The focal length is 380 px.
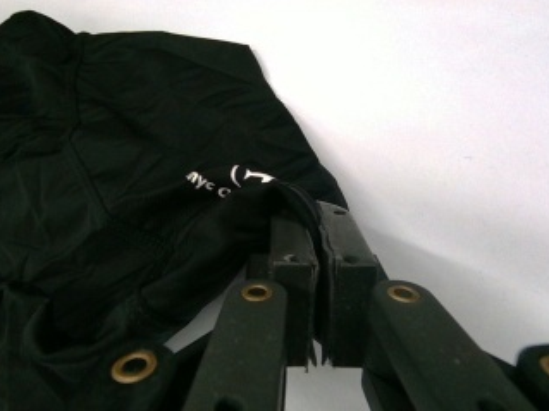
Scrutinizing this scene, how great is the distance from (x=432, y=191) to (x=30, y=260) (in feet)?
0.627

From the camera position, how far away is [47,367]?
0.495 feet

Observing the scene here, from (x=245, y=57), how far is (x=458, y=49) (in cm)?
11.7

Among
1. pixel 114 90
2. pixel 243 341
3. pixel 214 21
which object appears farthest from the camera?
pixel 214 21

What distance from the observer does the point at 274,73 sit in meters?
0.221

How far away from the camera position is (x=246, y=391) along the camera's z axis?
48mm

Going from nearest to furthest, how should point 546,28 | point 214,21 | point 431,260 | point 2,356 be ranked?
point 431,260 < point 2,356 < point 546,28 < point 214,21

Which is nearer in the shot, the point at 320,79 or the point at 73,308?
the point at 73,308

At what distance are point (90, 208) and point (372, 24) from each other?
19.0 cm

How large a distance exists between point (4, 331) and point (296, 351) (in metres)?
0.159

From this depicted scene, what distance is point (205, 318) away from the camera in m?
0.158

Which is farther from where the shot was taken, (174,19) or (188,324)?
(174,19)

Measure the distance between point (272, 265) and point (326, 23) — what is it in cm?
20.5

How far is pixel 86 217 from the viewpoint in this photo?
185mm

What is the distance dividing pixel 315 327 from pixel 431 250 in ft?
0.246

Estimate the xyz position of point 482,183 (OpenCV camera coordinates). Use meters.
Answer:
(0.084, -0.009, 0.151)

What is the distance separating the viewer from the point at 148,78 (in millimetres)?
232

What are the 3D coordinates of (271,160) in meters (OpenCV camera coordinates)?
(-0.002, -0.021, 0.179)

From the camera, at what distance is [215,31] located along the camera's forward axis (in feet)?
0.856

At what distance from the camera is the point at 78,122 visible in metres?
0.225

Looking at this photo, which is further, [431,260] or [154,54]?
[154,54]

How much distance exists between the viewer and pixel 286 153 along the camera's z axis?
7.06 inches

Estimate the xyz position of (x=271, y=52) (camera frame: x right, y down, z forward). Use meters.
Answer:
(-0.002, -0.096, 0.233)
